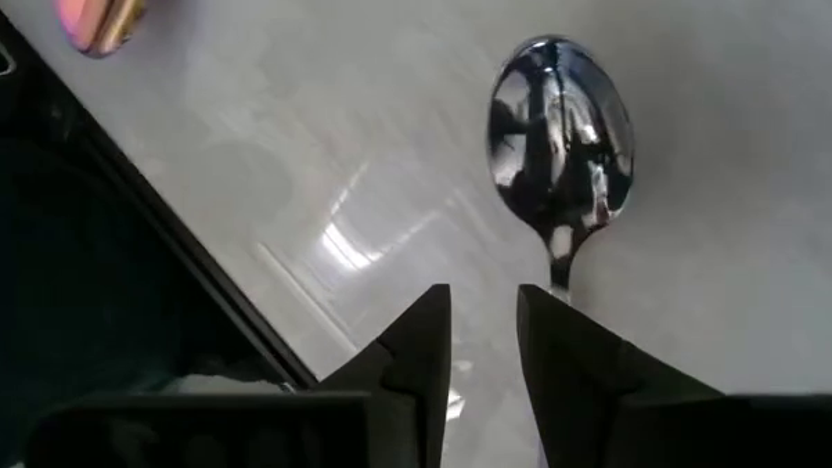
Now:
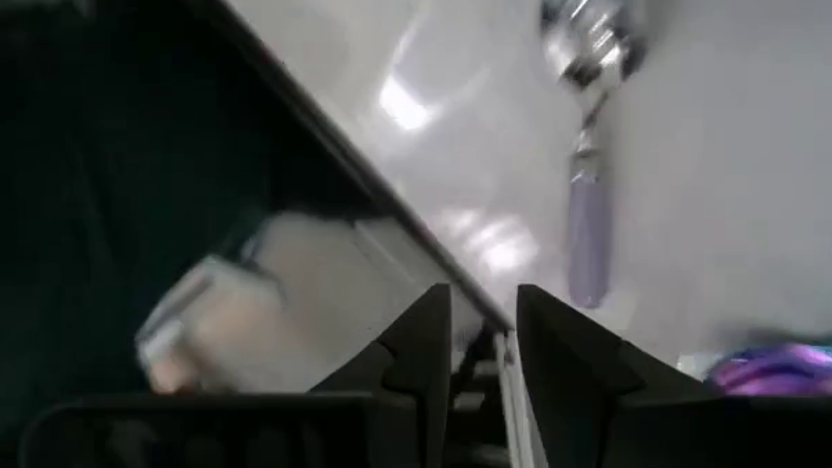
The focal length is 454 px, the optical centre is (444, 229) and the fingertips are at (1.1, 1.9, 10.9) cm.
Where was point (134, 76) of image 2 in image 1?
out of view
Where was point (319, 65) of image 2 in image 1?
[247, 211]
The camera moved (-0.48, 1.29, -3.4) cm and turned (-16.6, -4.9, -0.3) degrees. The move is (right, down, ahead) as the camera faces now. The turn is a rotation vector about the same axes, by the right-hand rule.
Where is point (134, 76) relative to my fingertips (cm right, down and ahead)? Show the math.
In image 1: out of view, so can't triangulate
Estimated depth ≈ 25.7 cm
Right of the camera ≈ -17.8 cm
Down from the camera ≈ -8.8 cm
From the fingertips = (right, down, depth) - fingertips = (-17.8, -8.8, 25.7) - (1.1, 1.9, 10.9) = (-18.9, -10.7, 14.8) cm
If I closed now, would that point be between the fingertips? no
